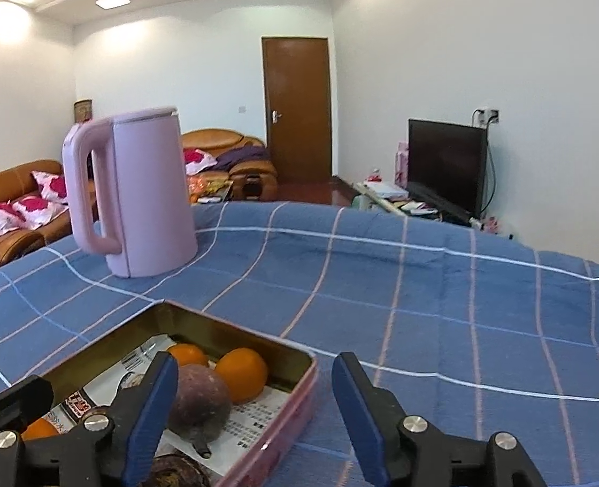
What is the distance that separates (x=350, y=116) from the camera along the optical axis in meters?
3.692

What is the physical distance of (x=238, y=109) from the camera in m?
3.938

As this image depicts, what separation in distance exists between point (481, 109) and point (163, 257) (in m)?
1.713

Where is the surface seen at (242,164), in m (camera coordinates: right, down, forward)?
(-0.573, -0.824, 3.312)

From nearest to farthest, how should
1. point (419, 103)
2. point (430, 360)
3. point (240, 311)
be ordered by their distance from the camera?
point (430, 360) → point (240, 311) → point (419, 103)

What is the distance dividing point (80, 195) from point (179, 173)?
5.27 inches

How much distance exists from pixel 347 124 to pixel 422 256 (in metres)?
3.796

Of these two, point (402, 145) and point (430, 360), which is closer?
point (430, 360)

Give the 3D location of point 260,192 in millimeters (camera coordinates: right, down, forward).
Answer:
(-387, -516, 3270)

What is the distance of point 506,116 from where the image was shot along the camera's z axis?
4.168 ft

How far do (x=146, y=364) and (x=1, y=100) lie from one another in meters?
3.574

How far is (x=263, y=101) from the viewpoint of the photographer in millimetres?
3965

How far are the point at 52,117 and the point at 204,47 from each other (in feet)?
6.876

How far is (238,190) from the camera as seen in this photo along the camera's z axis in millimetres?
3124

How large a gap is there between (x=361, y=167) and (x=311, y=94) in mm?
1356

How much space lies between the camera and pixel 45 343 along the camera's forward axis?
0.791 ft

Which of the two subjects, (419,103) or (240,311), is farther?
(419,103)

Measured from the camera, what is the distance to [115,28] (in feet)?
10.567

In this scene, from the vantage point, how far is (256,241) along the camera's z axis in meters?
0.441

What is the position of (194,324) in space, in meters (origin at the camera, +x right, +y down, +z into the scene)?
(-0.083, 0.064, 0.247)

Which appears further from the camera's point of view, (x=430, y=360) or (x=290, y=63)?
(x=290, y=63)

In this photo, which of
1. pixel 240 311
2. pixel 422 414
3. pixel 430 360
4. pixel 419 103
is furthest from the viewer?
pixel 419 103

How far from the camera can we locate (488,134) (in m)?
1.305
